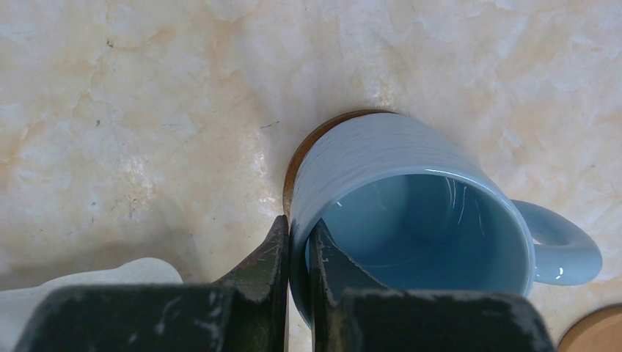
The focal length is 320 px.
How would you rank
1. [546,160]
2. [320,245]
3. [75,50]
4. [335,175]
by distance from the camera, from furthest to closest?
[546,160]
[75,50]
[335,175]
[320,245]

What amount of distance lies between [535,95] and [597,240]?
0.401 feet

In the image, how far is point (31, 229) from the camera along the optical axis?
8.30 inches

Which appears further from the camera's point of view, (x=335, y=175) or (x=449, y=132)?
(x=449, y=132)

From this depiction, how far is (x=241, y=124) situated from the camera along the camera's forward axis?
0.640ft

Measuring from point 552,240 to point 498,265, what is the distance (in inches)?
1.49

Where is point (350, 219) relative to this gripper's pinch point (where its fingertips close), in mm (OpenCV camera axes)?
(28, 5, 43)

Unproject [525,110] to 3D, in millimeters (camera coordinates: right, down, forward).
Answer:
(135, -43, 198)

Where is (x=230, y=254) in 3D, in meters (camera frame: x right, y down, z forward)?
(-0.056, 0.054, 0.221)

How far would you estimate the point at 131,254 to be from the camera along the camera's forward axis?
0.718 ft

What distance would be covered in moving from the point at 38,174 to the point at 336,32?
0.206 meters

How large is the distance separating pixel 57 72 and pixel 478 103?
0.829 feet

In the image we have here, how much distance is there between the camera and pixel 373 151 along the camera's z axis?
0.131 m

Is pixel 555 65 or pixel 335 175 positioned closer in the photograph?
pixel 335 175

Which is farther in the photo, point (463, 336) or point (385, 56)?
point (385, 56)

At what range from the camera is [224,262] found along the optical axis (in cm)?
22.3

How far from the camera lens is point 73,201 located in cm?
20.6

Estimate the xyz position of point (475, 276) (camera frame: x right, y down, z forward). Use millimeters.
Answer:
(78, 47, 149)

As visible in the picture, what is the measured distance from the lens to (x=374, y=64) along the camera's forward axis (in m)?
0.187

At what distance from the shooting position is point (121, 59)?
0.182 m

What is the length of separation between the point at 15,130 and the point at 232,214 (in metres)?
0.141

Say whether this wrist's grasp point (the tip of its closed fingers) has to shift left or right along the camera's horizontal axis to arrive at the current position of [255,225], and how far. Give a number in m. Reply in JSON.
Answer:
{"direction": "left", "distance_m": 0.034}

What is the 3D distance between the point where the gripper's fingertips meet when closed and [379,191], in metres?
0.065

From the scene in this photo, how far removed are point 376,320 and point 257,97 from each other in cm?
17.5

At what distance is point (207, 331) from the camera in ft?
0.103

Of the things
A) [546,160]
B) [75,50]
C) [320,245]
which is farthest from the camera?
[546,160]

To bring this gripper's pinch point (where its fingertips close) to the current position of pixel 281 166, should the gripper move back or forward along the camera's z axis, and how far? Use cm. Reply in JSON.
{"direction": "forward", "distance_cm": 5.5}
